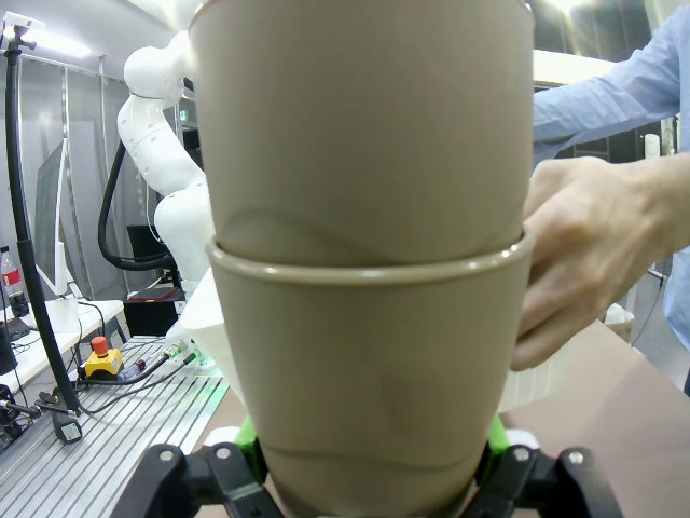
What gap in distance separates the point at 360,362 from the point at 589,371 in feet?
1.70

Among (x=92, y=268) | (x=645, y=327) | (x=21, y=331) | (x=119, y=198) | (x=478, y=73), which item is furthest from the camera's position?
(x=119, y=198)

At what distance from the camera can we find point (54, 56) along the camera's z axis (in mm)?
2447

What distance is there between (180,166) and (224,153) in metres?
0.81

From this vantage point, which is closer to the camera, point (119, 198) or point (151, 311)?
point (151, 311)

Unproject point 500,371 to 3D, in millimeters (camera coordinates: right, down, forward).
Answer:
(36, 23, 82)

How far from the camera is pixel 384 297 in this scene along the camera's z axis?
63mm

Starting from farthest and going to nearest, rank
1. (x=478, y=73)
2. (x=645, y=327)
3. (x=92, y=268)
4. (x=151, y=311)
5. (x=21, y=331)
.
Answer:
(x=92, y=268), (x=645, y=327), (x=151, y=311), (x=21, y=331), (x=478, y=73)

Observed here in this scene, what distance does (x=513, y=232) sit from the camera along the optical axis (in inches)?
2.75

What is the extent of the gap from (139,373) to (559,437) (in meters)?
0.85

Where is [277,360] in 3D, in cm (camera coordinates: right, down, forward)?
(-1.3, 1.7, 7.4)

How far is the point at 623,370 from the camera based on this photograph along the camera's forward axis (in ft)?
1.40

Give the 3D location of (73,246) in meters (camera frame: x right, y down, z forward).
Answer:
(-2.639, -0.247, 3.118)

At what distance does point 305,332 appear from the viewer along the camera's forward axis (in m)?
0.07

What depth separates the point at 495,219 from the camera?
65mm

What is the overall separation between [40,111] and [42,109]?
3.2 centimetres

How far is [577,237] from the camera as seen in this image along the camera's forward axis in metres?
0.16

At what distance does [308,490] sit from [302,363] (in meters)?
0.04

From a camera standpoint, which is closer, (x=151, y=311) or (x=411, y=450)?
(x=411, y=450)

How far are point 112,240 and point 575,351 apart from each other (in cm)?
447.0

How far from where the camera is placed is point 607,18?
147.59 inches

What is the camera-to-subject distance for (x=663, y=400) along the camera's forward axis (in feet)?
1.12

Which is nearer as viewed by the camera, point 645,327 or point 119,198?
point 645,327
